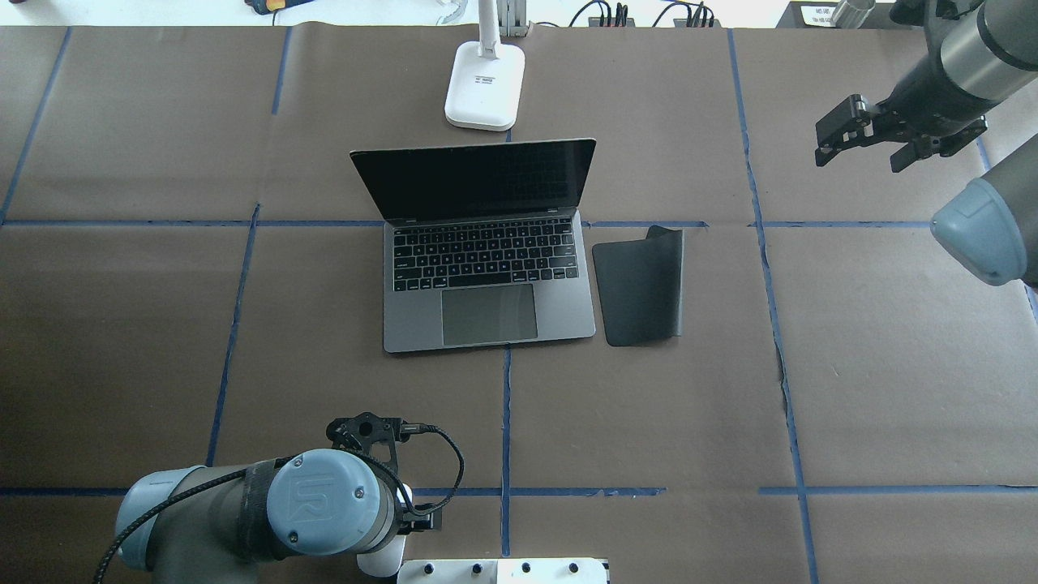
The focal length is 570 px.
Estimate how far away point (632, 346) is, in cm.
82.7
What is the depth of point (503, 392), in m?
0.803
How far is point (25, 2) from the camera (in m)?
1.178
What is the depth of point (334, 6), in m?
1.195
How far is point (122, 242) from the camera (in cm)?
87.7
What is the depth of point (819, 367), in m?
0.822
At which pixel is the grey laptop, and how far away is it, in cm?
(504, 225), 88.8 cm
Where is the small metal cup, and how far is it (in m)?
(851, 14), 1.071 m
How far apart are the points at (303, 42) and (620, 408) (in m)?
0.840
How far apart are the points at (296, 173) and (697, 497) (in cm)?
78.4
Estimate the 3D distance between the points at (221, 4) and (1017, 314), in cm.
156.1
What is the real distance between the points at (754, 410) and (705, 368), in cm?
8.6
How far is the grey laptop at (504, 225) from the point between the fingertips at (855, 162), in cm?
47.6
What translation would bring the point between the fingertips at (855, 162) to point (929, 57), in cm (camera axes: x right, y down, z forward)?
-2.2, -6.0, -15.0
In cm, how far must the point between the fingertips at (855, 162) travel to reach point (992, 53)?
21.4
